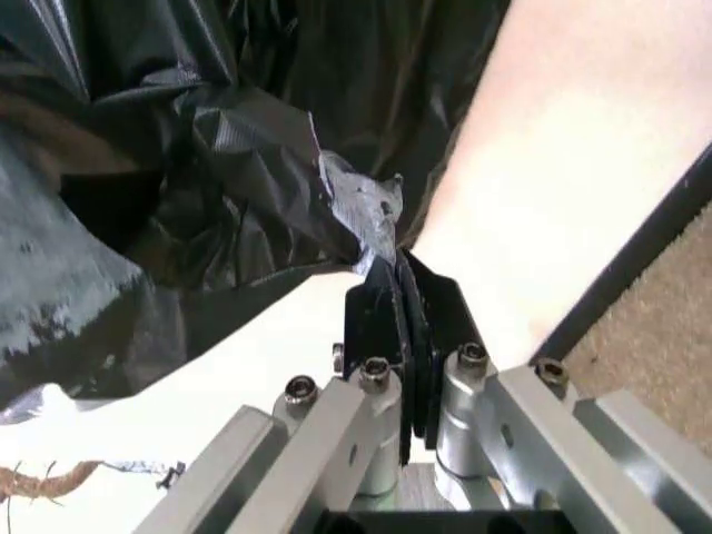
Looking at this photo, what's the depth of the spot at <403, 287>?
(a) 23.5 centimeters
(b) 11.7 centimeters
b

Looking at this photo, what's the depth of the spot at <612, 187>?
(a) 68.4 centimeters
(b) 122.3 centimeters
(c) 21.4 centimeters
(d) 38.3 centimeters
d

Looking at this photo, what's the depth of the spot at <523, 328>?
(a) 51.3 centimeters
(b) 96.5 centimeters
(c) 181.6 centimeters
a

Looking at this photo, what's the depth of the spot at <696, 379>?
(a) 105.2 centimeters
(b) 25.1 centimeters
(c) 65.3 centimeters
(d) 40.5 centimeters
d

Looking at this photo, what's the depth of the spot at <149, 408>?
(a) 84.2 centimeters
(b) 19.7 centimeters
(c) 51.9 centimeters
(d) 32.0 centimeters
c

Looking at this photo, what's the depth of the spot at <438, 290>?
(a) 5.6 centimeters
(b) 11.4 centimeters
b

